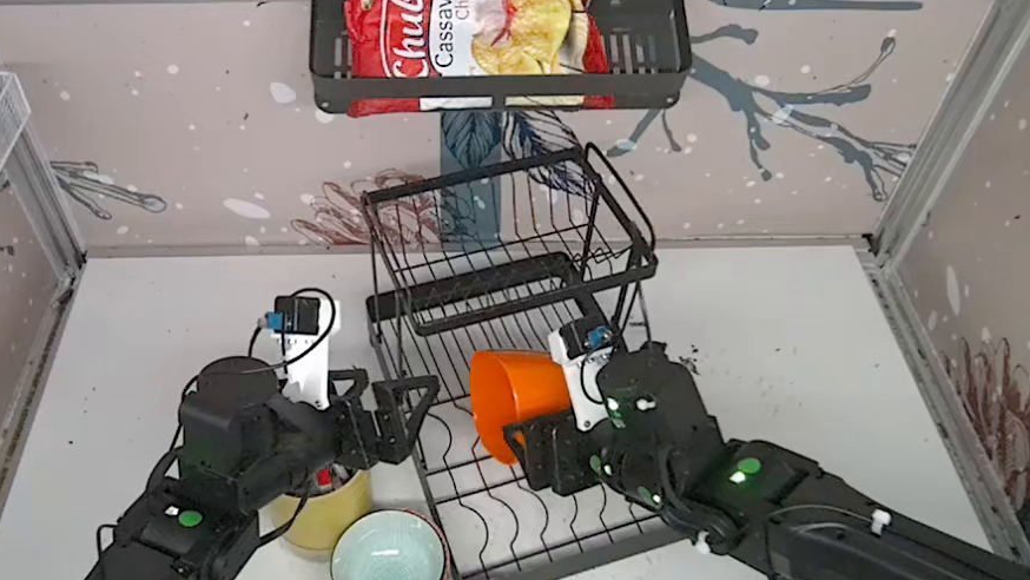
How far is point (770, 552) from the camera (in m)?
0.57
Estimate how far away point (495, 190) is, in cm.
120.0
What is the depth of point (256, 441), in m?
0.61
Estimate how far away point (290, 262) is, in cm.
125.2
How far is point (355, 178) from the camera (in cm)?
119.3
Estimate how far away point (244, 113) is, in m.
1.12
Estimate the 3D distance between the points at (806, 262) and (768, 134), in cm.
19.5
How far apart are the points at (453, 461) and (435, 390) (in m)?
0.26
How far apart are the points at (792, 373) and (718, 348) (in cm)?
9.6
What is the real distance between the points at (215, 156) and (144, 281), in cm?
21.0
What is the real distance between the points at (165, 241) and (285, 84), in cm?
33.1
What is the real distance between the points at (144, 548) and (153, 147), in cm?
71.8
